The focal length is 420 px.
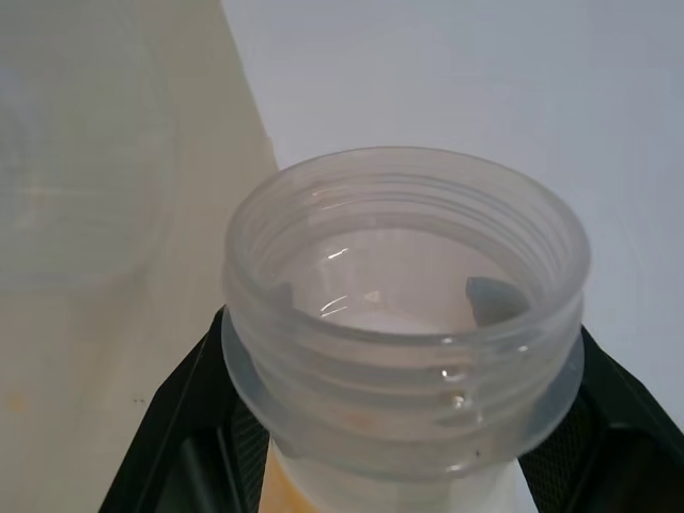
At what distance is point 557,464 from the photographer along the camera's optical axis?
6.7 centimetres

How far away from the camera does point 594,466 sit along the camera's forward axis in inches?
2.44

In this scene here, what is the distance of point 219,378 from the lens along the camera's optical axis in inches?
2.58

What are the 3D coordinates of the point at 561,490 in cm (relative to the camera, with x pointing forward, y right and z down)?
(6.7, 3.6, 3.8)

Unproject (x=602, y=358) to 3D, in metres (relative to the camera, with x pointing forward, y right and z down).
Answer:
(0.070, 0.044, 0.017)

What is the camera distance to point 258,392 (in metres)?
0.067

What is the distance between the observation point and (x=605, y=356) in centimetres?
7.0

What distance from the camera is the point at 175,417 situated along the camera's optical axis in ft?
0.204

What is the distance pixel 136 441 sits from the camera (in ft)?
0.202

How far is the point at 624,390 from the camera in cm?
6.4

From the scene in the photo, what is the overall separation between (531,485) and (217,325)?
62mm

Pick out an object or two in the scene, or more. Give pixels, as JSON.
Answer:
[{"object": "tilted container", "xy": [406, 311]}]
